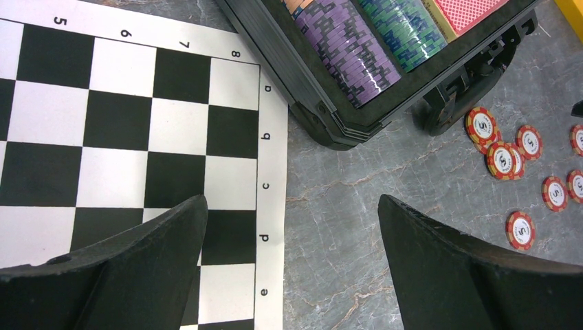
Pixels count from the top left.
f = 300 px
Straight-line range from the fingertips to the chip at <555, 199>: 34.6 centimetres.
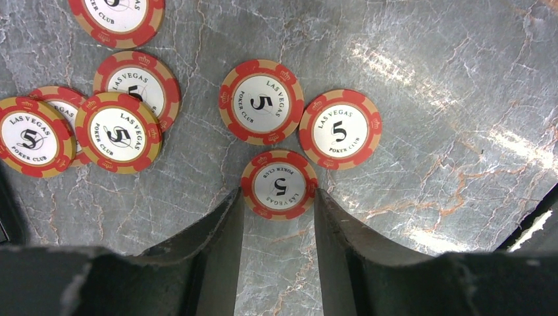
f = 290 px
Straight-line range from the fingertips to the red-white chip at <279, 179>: 0.9 centimetres.
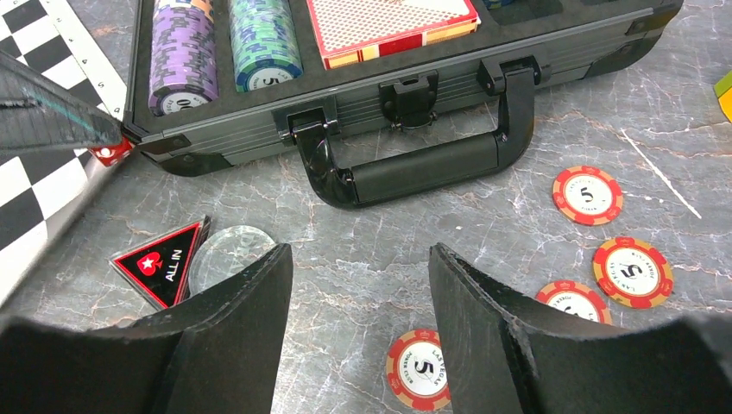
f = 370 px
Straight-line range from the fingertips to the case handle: 7.9 centimetres.
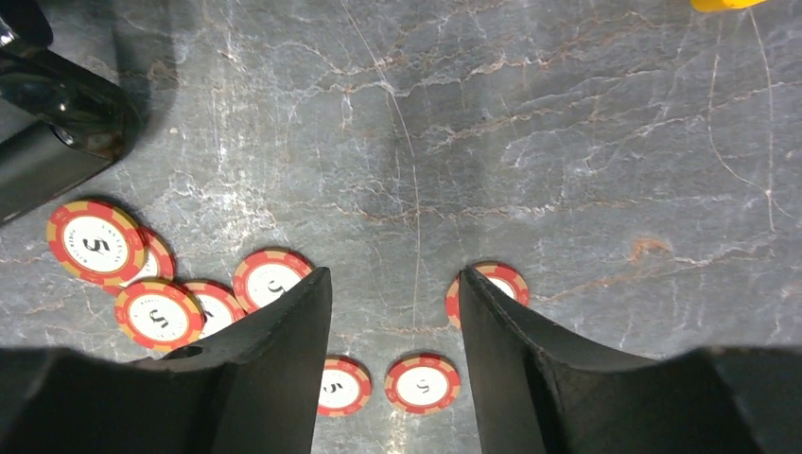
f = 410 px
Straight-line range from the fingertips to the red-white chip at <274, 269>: 6.5 centimetres.
